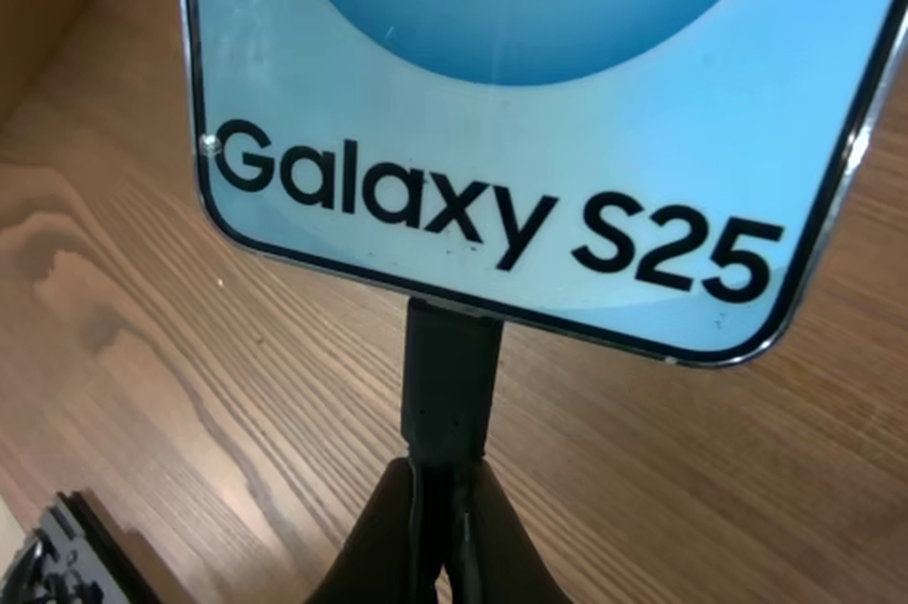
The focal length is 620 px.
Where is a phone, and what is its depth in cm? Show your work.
Pixel: (532, 113)
Endpoints: (194, 143), (867, 143)
Span in pixels = 867 - 194 = 673 px
Actual span ≈ 7.3 cm
Depth = focal length × actual span / span in pixels = 620 × 7.3 / 673 = 6.7 cm
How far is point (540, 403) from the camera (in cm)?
37.3
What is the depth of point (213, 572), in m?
0.425
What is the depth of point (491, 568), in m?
0.061
